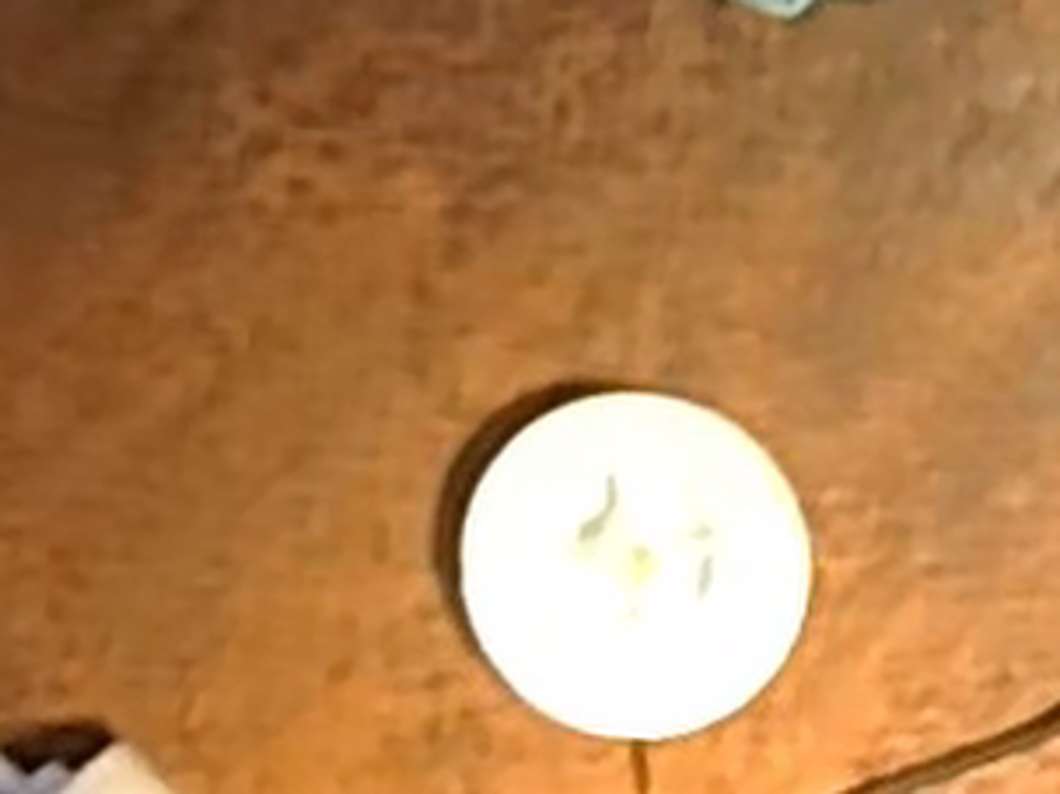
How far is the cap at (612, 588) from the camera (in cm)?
42.2
